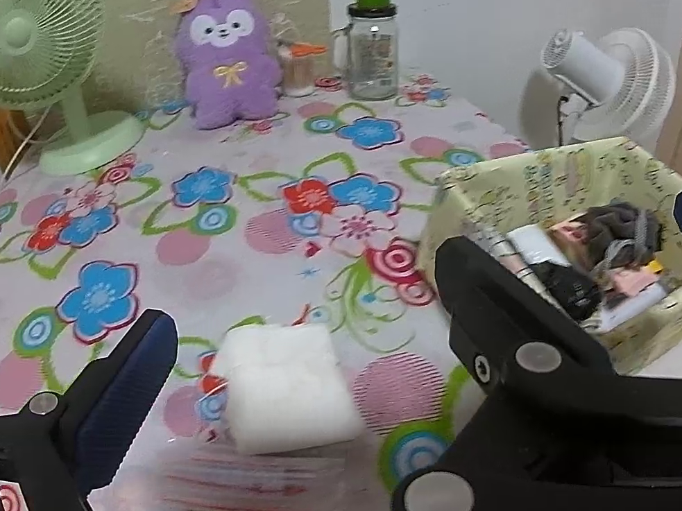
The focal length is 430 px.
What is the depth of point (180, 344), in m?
0.28
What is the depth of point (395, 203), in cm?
41.3
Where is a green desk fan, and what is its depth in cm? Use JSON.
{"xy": [26, 13], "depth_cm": 33.1}
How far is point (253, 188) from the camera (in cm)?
44.1
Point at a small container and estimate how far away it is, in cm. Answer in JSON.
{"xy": [370, 63], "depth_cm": 59.9}
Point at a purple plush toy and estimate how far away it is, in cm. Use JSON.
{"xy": [223, 38], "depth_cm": 54.9}
